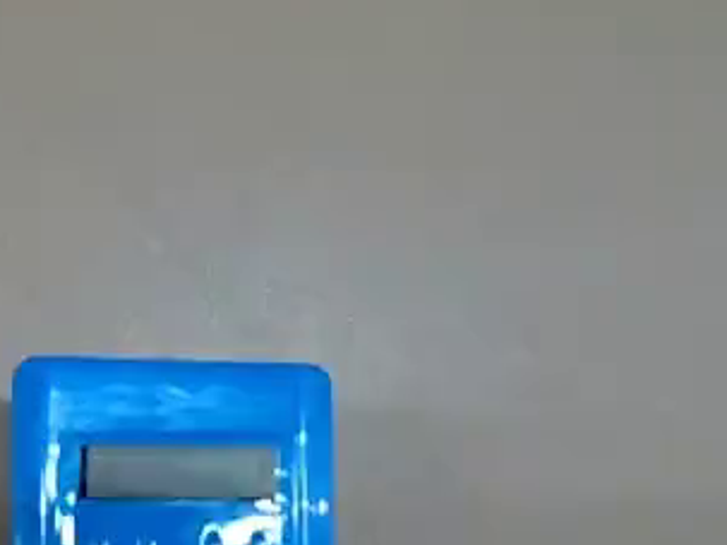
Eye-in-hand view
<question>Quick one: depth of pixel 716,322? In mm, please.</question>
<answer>About 234 mm.</answer>
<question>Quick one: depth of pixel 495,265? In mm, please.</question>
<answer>About 219 mm.</answer>
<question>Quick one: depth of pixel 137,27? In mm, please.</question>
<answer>About 204 mm.</answer>
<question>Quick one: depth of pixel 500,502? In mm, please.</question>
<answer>About 208 mm.</answer>
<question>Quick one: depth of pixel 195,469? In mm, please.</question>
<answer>About 134 mm.</answer>
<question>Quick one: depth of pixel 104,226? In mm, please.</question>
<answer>About 193 mm.</answer>
